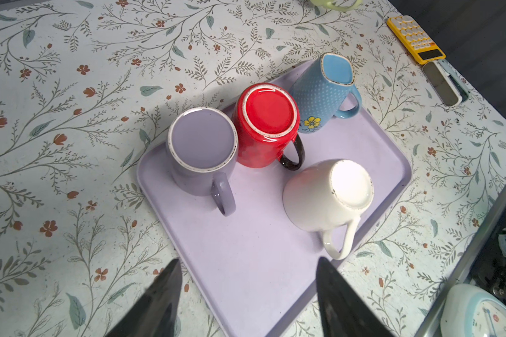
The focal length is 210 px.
> As the camera sees it, on which side, right or left, is the purple mug at column 203, row 143 free to be touched without a sideways swipe also catching the white mug at column 328, row 195?
Left
> To tow the blue mug at column 322, row 91 over to the purple mug at column 203, row 143, which way should the robot drag it, left or right?
Left
> Would a sideways shift to the camera's left take the gripper away from or toward the white mug at column 328, row 195?
Away from
